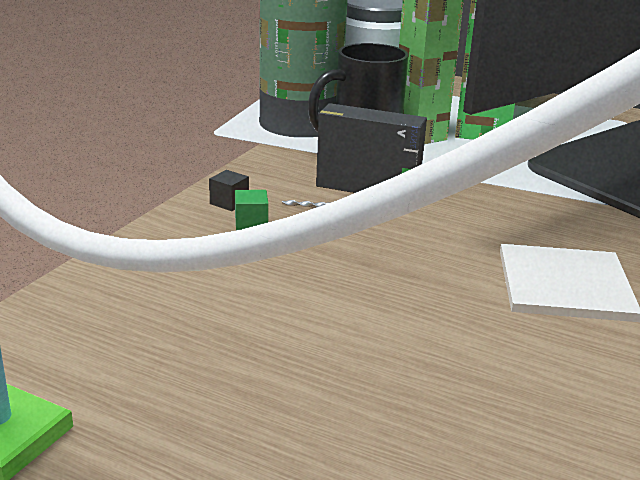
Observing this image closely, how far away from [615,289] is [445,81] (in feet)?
1.045

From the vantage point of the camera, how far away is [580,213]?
755 mm

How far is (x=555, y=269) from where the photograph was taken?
2.131 feet

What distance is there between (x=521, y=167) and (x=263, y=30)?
0.290m

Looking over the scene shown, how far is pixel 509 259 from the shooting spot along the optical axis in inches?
26.01

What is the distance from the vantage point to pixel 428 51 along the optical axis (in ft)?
2.741

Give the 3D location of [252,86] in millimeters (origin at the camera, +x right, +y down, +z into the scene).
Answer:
(-274, -622, 3489)

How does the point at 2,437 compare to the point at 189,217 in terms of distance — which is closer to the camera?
the point at 2,437

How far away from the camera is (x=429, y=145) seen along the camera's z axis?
0.883 meters

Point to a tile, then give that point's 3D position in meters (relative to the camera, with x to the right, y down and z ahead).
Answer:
(567, 283), at (0.182, 0.032, 0.632)

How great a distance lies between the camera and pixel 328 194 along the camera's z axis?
0.770 m

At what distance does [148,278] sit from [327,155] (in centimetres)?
21.6

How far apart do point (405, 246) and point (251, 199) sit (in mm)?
129

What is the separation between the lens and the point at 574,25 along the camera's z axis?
664mm

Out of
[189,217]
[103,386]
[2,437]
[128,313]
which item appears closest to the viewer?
[2,437]

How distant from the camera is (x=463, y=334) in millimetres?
580

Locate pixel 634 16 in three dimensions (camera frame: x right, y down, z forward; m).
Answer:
(0.259, -0.184, 0.709)

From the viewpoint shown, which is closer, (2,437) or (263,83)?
(2,437)
